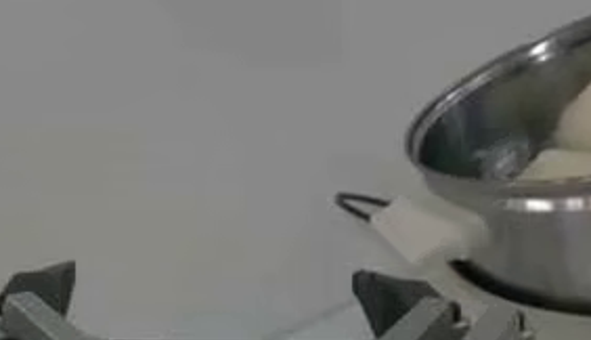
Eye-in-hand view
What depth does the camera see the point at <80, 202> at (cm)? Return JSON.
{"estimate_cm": 64.5}
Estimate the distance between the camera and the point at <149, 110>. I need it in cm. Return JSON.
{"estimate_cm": 64.2}
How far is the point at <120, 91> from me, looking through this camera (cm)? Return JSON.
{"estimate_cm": 63.1}
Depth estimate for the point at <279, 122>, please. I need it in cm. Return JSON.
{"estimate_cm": 67.9}
